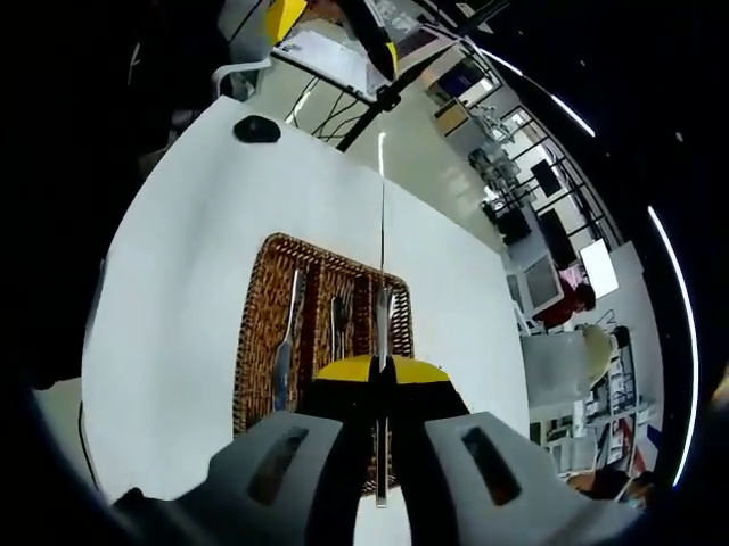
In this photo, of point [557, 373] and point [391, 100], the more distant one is point [557, 373].
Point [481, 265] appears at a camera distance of 34.5 inches.
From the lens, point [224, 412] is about 7.8 inches away.
